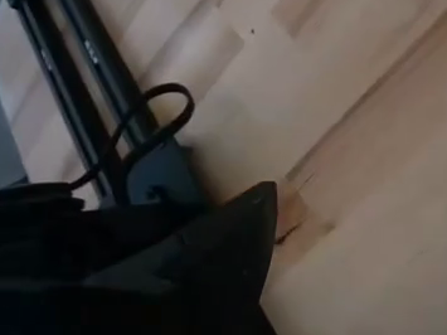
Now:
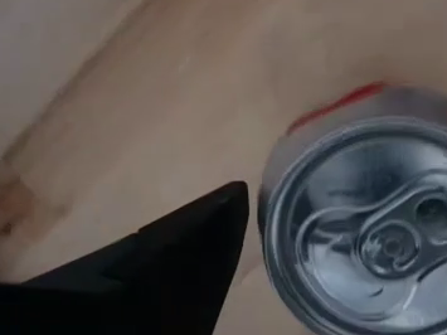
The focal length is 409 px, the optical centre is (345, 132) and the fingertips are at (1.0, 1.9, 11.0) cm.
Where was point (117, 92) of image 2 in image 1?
[391, 116]
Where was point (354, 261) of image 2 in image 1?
out of view
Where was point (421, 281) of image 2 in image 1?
out of view
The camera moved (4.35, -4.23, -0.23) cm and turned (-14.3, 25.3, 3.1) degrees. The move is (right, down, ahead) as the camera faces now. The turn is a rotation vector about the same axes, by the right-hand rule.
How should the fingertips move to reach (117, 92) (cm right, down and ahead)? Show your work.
Same point in image 1: (391, 116)
Lens distortion: small
Corrected for the turn = (391, 116) rotated by (14.3, -25.3, -3.1) degrees = (198, 8)
Disparity in y = 8 - 92 = -84 px
Pixels from centre = 8 - 132 = -124 px
Depth = (focal length * move down - pixels from centre * move ahead) / disparity = (409 * (-4.23) - (-124) * (-0.23)) / (-84) = (-1730.07 - 28.52) / (-84) = -1758.59 / (-84) = 20.9 cm
Right of the camera = (x - centre x) * depth / focal length = (117 - 345) * 20.9 / 409 = -11.7 cm
Down from the camera = (y - centre y) * depth / focal length = (92 - 132) * 20.9 / 409 = -2.0 cm
From the fingertips = (right, down, depth) - fingertips = (-11.7, -2.0, 20.9) - (1.0, 1.9, 11.0) = (-12.7, -3.9, 9.9) cm
Would closing now pinch that exact spot? no
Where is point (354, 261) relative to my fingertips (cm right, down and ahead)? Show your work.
Same point in image 1: out of view, so can't triangulate
Depth by eye ~ 9.2 cm
Right of the camera = (x - centre x) * depth / focal length = (354 - 345) * 9.2 / 409 = 0.2 cm
Down from the camera = (y - centre y) * depth / focal length = (261 - 132) * 9.2 / 409 = 2.9 cm
From the fingertips = (right, down, depth) - fingertips = (0.2, 2.9, 9.2) - (1.0, 1.9, 11.0) = (-0.8, 1.0, -1.8) cm
Would closing now pinch that exact spot? yes
